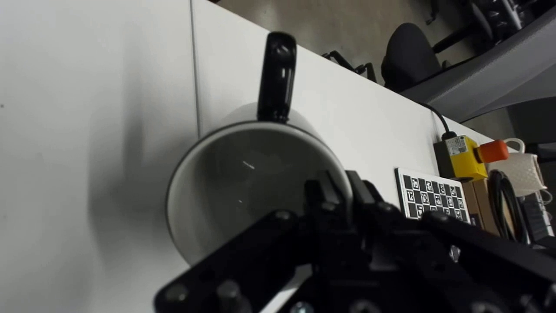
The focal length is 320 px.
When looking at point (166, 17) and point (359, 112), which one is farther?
point (359, 112)

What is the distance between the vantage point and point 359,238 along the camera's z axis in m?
0.103

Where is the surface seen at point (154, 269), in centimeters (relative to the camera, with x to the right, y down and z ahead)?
(-7.5, 6.8, 19.3)

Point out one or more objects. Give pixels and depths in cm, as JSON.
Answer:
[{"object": "black mug", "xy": [252, 184], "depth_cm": 21.4}]

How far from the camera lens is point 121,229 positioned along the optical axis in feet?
0.609

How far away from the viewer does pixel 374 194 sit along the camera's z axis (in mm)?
143

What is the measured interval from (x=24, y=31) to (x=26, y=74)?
1.01 inches

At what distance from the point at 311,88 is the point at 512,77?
2.467 ft

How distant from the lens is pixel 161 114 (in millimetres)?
221

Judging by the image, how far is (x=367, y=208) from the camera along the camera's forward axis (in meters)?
0.131

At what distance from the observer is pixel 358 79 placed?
0.435 metres

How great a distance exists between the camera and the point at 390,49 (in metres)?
1.269

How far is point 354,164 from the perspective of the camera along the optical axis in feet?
1.241

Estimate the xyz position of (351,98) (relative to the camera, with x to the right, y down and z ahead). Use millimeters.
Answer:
(94, -76, 410)

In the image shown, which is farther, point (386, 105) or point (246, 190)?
point (386, 105)

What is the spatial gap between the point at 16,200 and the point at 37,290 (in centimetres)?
4.5

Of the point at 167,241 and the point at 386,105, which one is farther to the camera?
the point at 386,105

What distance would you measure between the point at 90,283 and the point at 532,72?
1.064 metres
